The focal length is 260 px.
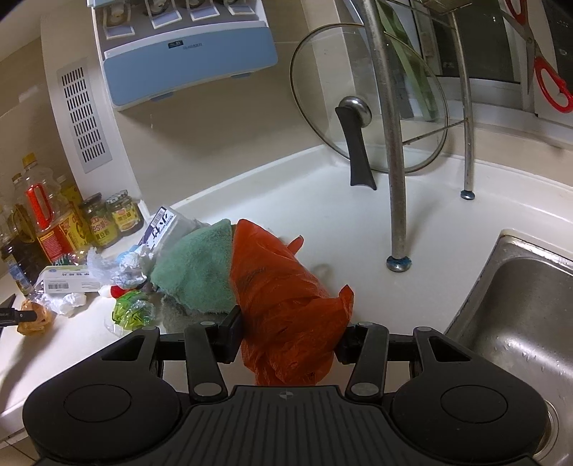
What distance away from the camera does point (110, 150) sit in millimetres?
542

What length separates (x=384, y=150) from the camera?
1.727 ft

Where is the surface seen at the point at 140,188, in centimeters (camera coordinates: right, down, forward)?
(-25.9, -10.8, 42.9)

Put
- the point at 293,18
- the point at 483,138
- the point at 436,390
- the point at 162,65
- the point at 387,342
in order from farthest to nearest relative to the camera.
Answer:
the point at 293,18 → the point at 483,138 → the point at 162,65 → the point at 387,342 → the point at 436,390

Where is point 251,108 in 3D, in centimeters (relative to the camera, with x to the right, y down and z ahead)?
(-6.6, -28.8, 49.8)

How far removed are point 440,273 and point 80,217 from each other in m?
0.700

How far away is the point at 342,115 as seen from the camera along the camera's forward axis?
0.421 metres

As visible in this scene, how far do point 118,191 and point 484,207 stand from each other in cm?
80.3

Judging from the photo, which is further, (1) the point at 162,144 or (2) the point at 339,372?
(1) the point at 162,144

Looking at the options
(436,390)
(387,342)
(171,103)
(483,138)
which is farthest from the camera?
(171,103)

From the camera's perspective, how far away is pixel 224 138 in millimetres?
490

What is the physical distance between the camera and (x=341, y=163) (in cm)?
63.5

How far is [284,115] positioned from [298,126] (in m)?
0.047

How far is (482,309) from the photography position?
0.245m

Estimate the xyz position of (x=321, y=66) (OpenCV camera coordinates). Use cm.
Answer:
(9.0, -43.8, 53.4)

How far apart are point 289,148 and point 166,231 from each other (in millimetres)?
349

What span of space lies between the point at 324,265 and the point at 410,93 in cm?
43.1

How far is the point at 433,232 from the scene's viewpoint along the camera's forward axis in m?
0.329

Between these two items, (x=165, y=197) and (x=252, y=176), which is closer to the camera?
(x=165, y=197)

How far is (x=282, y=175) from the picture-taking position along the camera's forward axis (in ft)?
1.917

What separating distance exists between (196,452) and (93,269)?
0.438 meters

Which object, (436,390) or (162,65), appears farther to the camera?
(162,65)

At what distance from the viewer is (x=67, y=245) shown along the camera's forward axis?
44.4 cm
